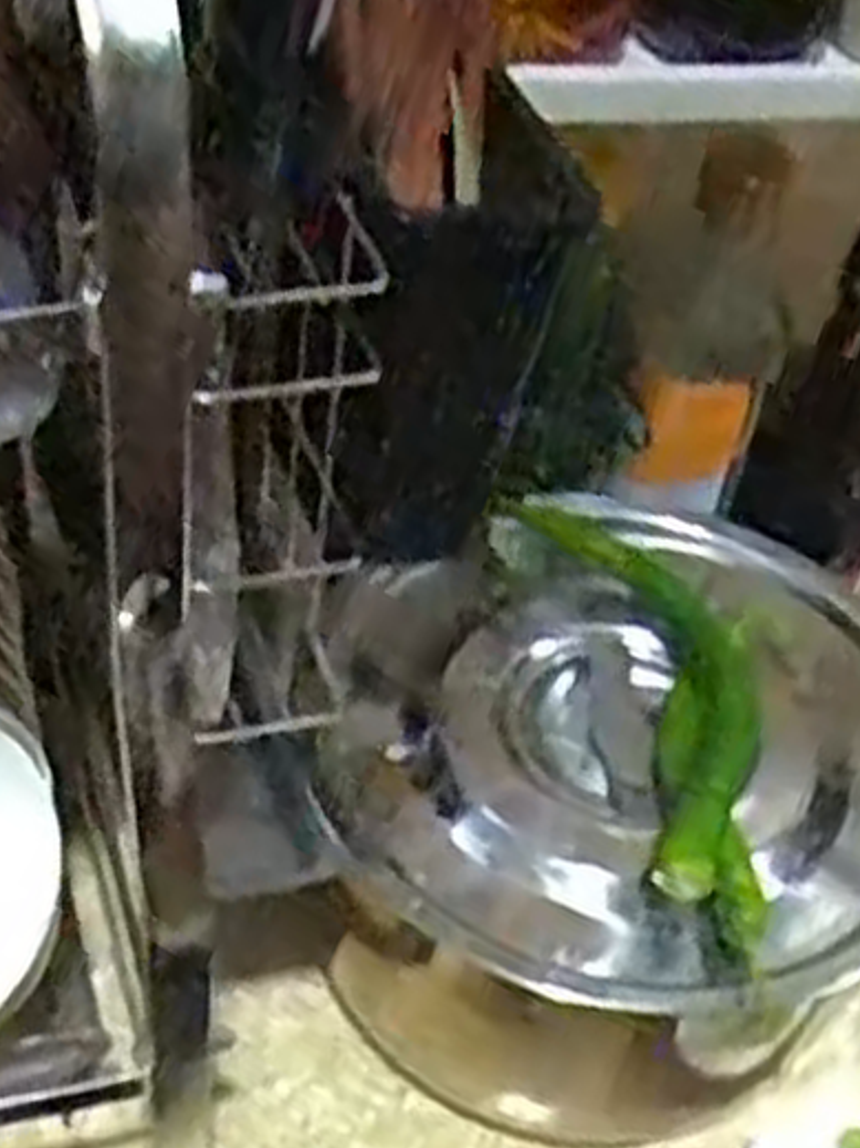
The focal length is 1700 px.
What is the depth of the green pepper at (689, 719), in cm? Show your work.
Endpoints: (562, 504), (744, 976)
Real size ≈ 17.1 cm
Size in pixels = √((744 − 562)² + (976 − 504)²) = 506 px
Distance from the camera = focal length × real size ÷ size in pixels = 1700 × 17.1 ÷ 506 = 57.5 cm
